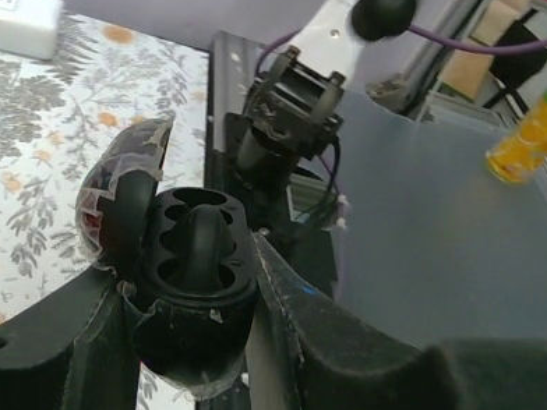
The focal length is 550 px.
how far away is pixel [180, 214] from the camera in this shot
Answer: about 12.4 centimetres
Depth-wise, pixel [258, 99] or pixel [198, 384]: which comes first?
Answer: pixel [198, 384]
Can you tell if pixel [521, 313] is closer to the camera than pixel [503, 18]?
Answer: yes
